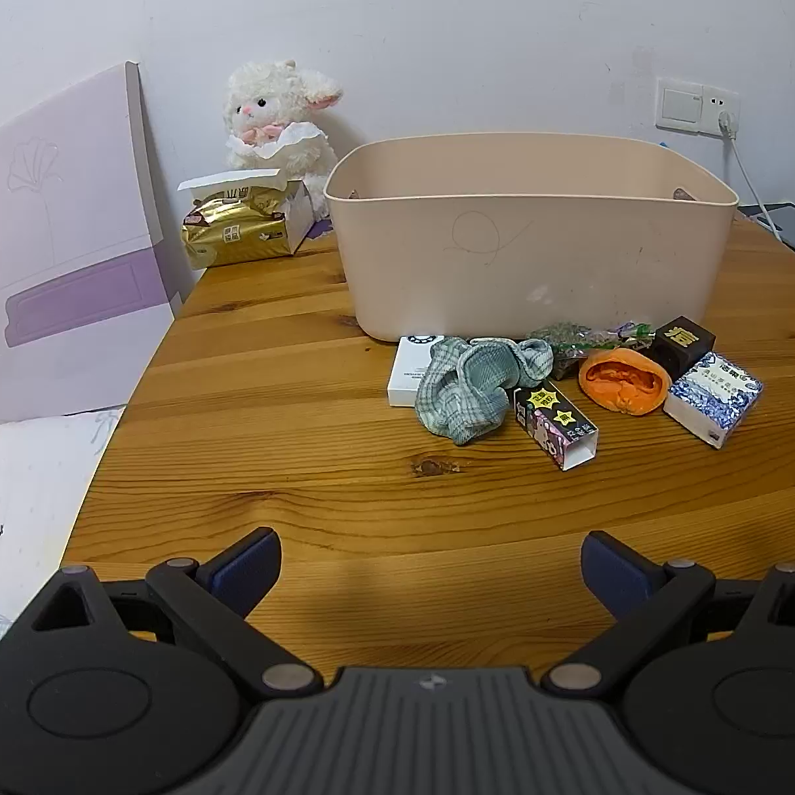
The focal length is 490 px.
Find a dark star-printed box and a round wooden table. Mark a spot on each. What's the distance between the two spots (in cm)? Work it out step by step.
Dark star-printed box: at (554, 425), depth ≈ 26.6 cm
Round wooden table: at (334, 514), depth ≈ 26.3 cm
Gap across the image ≈ 13.1 cm
Depth gap = 26.6 - 26.3 = 0.3 cm
Straight-line distance = √(gap across the image² + depth gap²) = √(13.1² + 0.3²) = 13.1 cm
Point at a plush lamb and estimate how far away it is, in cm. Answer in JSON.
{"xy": [277, 118], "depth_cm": 51.1}
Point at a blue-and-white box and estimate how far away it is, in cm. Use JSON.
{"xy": [714, 396], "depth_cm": 27.4}
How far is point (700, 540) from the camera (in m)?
0.229
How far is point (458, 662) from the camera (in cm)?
19.7
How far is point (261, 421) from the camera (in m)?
0.321
